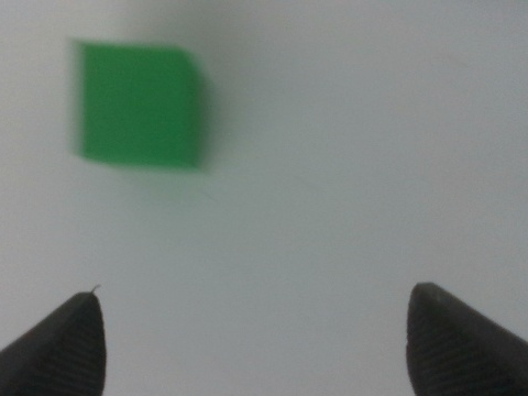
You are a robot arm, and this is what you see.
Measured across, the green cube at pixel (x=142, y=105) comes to 4.9 centimeters.
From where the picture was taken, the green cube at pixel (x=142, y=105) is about 20.5 centimeters away.
